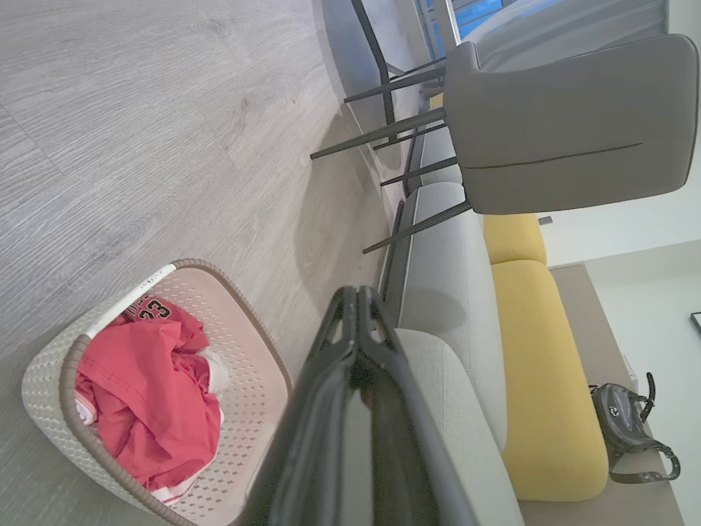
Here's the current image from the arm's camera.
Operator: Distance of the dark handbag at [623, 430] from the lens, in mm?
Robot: 1436
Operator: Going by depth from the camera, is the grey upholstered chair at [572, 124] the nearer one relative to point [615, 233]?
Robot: Yes.
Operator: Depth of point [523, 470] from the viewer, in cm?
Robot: 129.2
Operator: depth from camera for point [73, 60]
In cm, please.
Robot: 49.6
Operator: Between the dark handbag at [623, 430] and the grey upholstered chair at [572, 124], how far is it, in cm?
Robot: 136.3
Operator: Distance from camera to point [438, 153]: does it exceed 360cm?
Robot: No.
